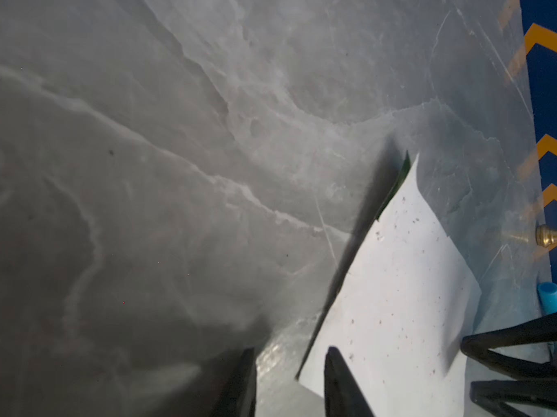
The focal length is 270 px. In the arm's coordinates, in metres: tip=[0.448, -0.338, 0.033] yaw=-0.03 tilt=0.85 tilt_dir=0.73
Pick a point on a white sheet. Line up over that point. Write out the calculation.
White sheet: at (398, 321)
Spot straight below the gripper: (274, 351)
Error right in the image ≈ 0.087 m
Error up in the image ≈ -0.006 m (measured in the arm's xy plane; from this camera angle, the point appears above the landing spot)
Image right, in the arm's axes = (cos(yaw), sin(yaw)) = (cos(-0.03), sin(-0.03)) = (1.000, -0.030)
Image up, in the arm's axes = (-sin(yaw), cos(yaw)) = (0.030, 1.000)
Move = error right · image right + error up · image up = 0.087 · (1.000, -0.030) + (-0.006) · (0.030, 1.000) = (0.087, -0.009) m
New position = tip + move = (0.448, -0.338) + (0.087, -0.009) = (0.535, -0.347) m
Distance to move = √(0.087² + (-0.009)²) = 0.087 m
Lined up before moving (within 0.02 m)? 0.087 ≥ 0.02, so no
